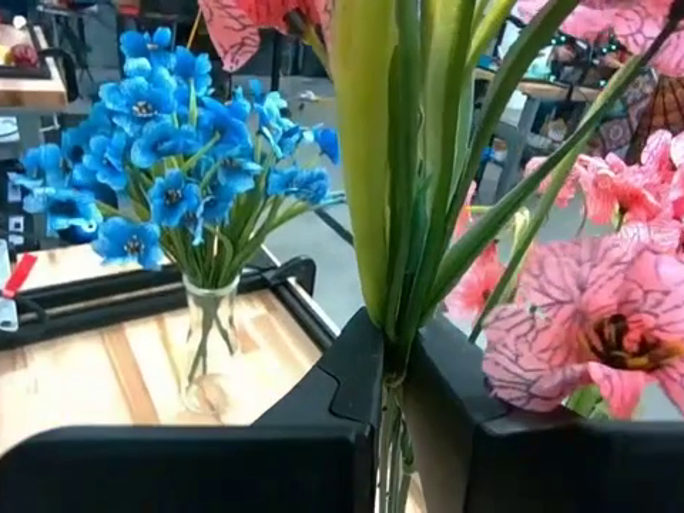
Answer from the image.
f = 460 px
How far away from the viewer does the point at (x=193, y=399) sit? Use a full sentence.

The camera is separated from the point at (x=193, y=399) by 45.2 centimetres.

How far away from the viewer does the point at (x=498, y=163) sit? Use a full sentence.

The camera is separated from the point at (x=498, y=163) by 326.3 centimetres.

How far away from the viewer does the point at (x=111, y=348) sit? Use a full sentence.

The camera is separated from the point at (x=111, y=348) by 50.0 centimetres.

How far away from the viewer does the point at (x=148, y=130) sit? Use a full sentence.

The camera is separated from the point at (x=148, y=130) by 24.0 centimetres.

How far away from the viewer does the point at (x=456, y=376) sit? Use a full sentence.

The camera is separated from the point at (x=456, y=376) by 7.0 centimetres.

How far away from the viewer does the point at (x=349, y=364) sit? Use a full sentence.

The camera is separated from the point at (x=349, y=364) by 7.5 centimetres.

